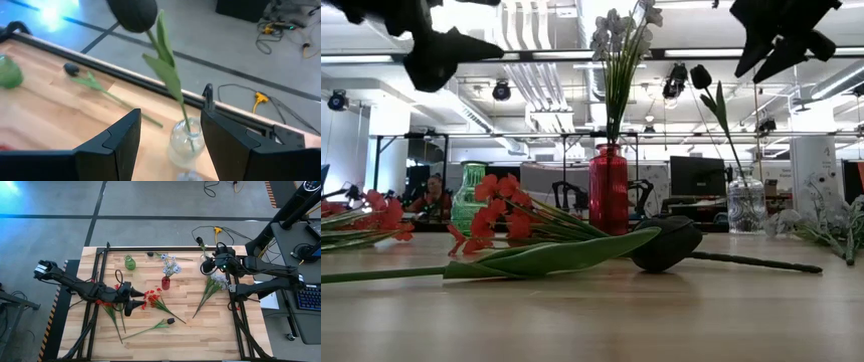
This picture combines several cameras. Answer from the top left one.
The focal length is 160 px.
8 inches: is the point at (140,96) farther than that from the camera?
Yep.
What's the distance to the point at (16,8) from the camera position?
92.8 inches.
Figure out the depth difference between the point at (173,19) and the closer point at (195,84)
26.2 inches.
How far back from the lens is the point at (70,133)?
14.4 inches.
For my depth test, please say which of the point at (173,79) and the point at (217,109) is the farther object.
The point at (217,109).
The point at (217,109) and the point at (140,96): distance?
7.7 inches.
